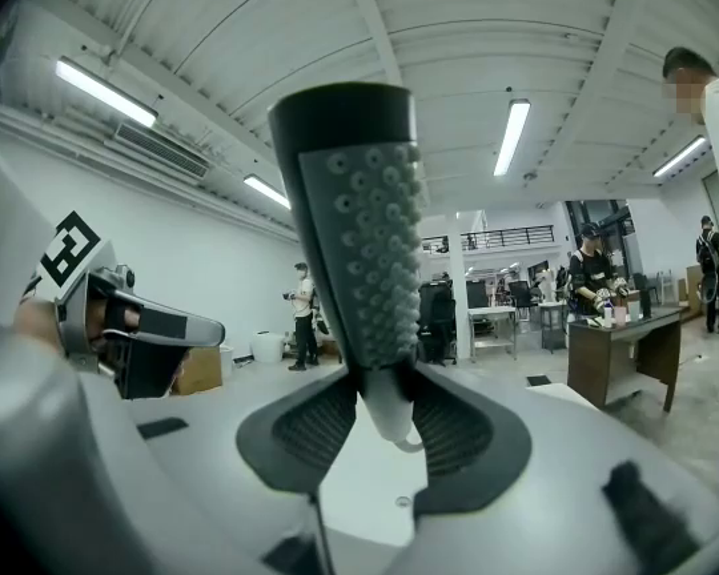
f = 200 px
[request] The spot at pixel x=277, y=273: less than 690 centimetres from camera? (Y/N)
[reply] Y
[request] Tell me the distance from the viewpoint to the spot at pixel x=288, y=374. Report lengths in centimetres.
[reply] 298.0 centimetres
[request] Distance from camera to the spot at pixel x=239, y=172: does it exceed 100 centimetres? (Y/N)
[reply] Y
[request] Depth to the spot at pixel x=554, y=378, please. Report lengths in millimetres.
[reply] 1609 millimetres
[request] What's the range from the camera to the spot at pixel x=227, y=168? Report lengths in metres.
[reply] 2.374 metres
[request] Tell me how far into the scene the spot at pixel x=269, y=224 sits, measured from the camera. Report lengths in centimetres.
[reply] 384.8 centimetres
